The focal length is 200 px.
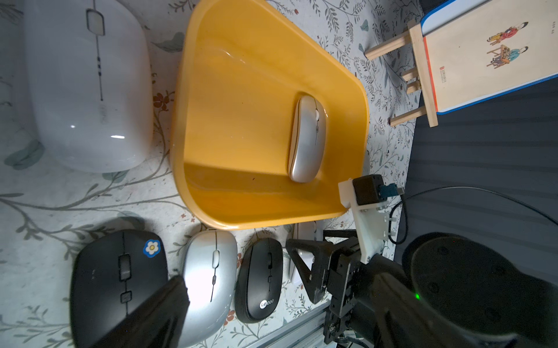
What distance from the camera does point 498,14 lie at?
278 millimetres

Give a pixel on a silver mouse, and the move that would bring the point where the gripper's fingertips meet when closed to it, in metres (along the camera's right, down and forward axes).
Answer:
(308, 138), offset (0.038, -0.093, 0.154)

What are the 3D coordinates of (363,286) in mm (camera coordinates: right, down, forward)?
(90, 112, 206)

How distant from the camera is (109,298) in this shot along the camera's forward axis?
13.2 centimetres

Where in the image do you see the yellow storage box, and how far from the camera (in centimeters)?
[241, 99], 20.6 centimeters

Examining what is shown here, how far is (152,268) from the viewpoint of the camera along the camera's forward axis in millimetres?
152

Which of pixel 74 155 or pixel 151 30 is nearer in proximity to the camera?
pixel 74 155

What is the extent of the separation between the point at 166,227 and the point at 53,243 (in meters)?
0.068

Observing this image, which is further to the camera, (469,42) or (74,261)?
(469,42)

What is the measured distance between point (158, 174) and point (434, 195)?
72.5 centimetres

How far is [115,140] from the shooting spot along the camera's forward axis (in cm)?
12.6

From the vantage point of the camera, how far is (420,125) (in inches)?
25.46

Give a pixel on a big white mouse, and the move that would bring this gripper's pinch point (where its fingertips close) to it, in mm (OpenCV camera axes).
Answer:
(87, 84), offset (-110, -99, 18)

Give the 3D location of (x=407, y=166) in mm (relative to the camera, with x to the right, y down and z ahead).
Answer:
(398, -21, 602)

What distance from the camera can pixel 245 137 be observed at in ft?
0.703

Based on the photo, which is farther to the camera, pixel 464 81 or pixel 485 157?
pixel 485 157

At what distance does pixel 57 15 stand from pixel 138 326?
15.5 centimetres

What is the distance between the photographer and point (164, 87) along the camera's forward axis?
0.536 feet

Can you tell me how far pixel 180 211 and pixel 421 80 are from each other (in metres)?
0.438

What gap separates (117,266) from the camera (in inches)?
5.43
